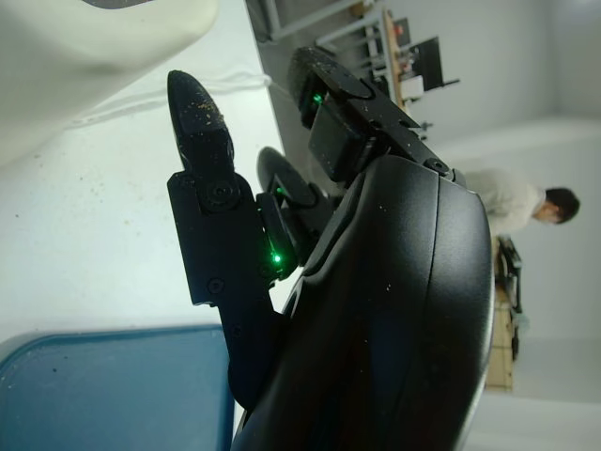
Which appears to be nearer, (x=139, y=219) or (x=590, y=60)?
(x=139, y=219)

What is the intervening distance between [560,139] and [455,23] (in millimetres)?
1549

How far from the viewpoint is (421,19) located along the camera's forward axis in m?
2.983

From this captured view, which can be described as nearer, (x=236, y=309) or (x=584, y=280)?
(x=236, y=309)

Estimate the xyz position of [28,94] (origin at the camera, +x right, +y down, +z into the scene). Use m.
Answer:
(-0.095, -0.046, 0.100)

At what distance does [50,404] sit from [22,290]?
0.264 ft

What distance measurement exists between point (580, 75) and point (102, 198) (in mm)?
3960

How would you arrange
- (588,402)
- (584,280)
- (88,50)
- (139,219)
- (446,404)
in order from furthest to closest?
(584,280) > (588,402) > (139,219) > (88,50) > (446,404)

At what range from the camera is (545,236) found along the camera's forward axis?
2710 millimetres

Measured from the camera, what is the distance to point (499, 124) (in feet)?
9.663

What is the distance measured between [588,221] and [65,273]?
12.381 feet

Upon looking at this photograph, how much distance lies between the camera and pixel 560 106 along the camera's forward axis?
2695 mm

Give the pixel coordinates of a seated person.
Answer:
(512, 201)

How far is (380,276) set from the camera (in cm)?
6.4

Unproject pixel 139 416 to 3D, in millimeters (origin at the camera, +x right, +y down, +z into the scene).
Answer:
(-131, 170, 241)

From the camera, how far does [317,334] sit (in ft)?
0.209

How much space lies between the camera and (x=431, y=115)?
3.168 m

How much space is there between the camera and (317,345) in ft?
0.205
